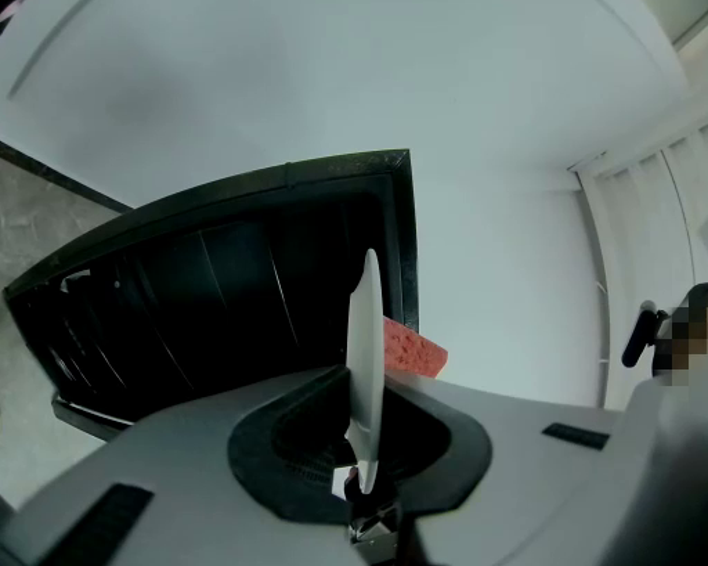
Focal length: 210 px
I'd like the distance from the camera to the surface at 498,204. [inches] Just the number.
35.9
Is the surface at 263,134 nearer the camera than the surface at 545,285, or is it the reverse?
surface at 263,134
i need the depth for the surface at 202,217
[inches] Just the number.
6.8
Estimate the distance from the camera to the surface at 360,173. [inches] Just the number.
6.7
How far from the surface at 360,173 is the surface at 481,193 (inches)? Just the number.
41.0
